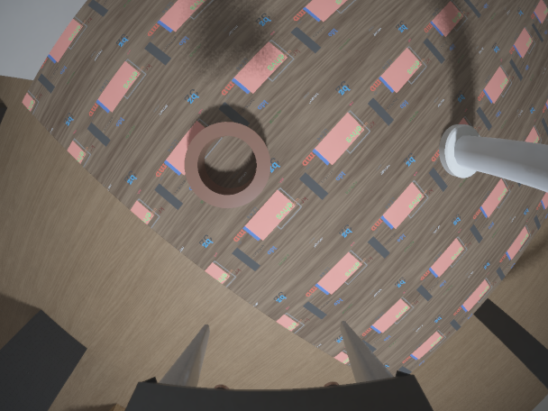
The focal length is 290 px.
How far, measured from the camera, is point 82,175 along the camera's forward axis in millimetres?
1007

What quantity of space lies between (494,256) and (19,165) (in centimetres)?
175.3

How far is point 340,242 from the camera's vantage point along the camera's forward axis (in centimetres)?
44.4

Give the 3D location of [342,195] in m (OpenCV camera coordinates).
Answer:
(0.104, -0.016, 0.425)

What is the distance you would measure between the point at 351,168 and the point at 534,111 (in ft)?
1.486

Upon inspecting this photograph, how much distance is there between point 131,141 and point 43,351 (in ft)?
4.540

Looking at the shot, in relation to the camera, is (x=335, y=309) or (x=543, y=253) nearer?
(x=335, y=309)

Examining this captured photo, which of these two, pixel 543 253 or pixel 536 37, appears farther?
pixel 543 253

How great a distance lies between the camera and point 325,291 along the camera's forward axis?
1.523ft

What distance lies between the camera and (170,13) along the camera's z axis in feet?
1.125

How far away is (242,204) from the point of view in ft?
1.217

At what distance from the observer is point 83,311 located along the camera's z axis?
1164 millimetres

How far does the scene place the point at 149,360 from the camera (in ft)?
4.093

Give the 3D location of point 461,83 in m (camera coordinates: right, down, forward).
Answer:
(0.320, -0.208, 0.388)

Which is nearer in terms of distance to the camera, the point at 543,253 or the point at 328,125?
the point at 328,125

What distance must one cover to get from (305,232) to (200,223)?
0.527 feet

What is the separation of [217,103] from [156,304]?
3.521ft

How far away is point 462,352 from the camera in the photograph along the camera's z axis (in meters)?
1.378

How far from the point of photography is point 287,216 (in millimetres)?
429

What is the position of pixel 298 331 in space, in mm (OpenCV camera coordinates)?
(45, 226, 482)

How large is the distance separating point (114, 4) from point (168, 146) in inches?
10.27
